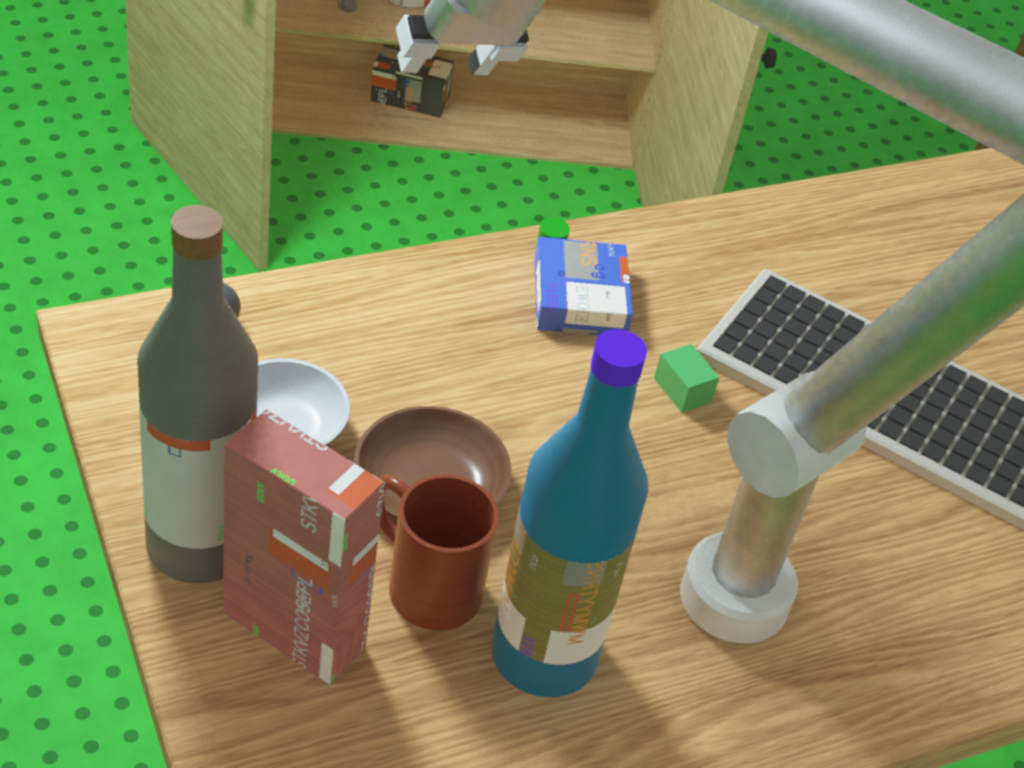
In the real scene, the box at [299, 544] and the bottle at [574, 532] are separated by 174 millimeters, point to point.
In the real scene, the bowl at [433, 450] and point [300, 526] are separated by 259 millimeters, point to point.
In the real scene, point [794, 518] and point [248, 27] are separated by 1315 millimeters, point to point.
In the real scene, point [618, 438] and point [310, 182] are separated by 1697 millimeters, point to point.
